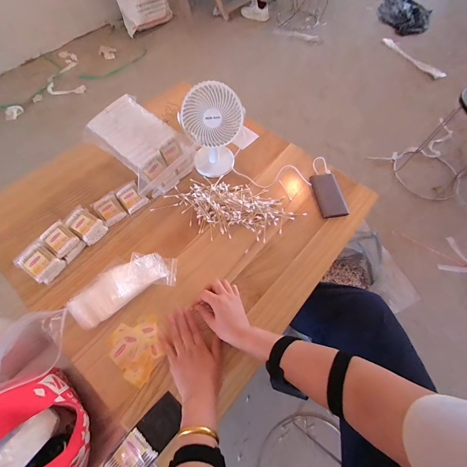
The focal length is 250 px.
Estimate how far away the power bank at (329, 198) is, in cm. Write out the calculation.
Endpoints: (320, 174), (337, 217)
Actual size ≈ 12.5 cm
Apparent size = √((337 − 320)² + (217 − 174)²) = 46 px
Distance from the camera = focal length × actual size / apparent size = 250 × 12.5 / 46 = 67.9 cm
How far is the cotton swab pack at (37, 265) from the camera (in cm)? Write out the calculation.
Endpoints: (24, 250), (57, 276)
Actual size ≈ 9.4 cm
Apparent size = √((57 − 24)² + (276 − 250)²) = 42 px
Distance from the camera = focal length × actual size / apparent size = 250 × 9.4 / 42 = 56.0 cm
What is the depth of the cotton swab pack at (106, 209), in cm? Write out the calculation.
Endpoints: (101, 197), (117, 222)
Actual size ≈ 7.5 cm
Apparent size = √((117 − 101)² + (222 − 197)²) = 30 px
Distance from the camera = focal length × actual size / apparent size = 250 × 7.5 / 30 = 62.5 cm
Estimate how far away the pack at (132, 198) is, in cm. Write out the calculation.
Endpoints: (123, 186), (140, 208)
Actual size ≈ 7.4 cm
Apparent size = √((140 − 123)² + (208 − 186)²) = 28 px
Distance from the camera = focal length × actual size / apparent size = 250 × 7.4 / 28 = 66.1 cm
